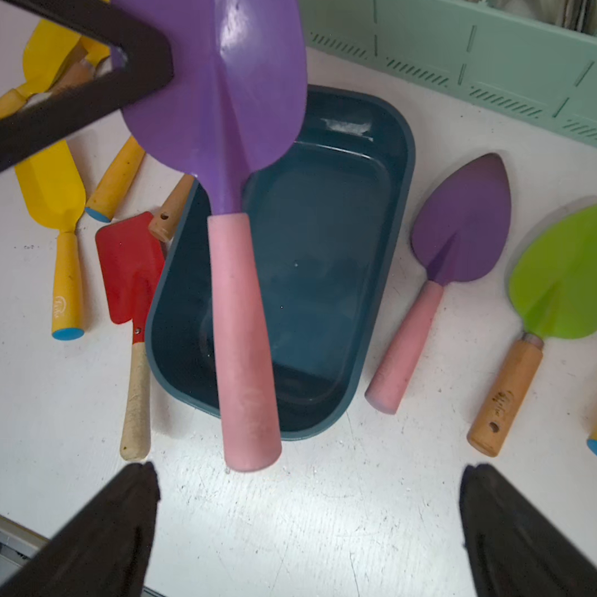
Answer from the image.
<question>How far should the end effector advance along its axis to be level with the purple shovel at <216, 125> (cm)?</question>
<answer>10.0 cm</answer>
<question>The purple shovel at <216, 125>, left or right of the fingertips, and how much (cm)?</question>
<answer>left by 4.2 cm</answer>
